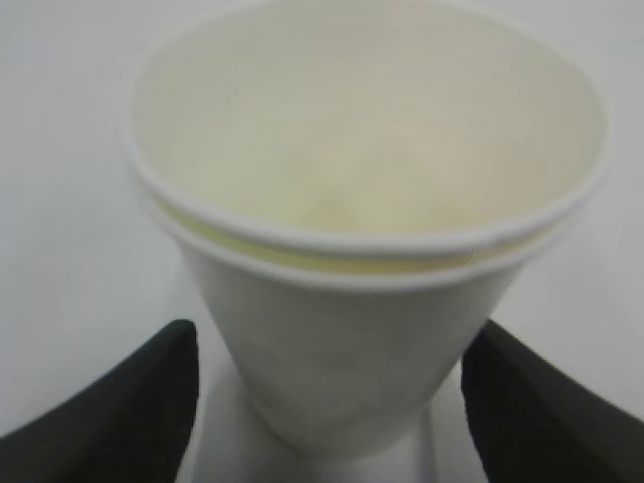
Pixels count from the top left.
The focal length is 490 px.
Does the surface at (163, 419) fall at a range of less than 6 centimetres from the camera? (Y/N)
N

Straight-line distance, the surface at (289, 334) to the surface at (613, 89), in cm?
24.8 centimetres

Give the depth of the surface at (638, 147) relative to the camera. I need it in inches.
8.6 inches

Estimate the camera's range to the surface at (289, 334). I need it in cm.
7.7 centimetres

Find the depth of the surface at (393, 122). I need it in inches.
4.9 inches

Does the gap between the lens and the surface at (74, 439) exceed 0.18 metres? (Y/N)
N

